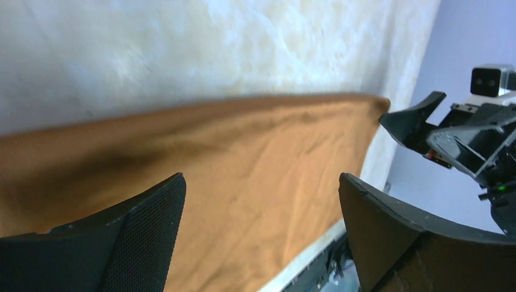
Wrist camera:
Q1. How far from the tips of my gripper is the cloth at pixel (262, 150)? Use a full sentence.
A1. Distance from the claw tips to the cloth is estimated at 9.8 cm.

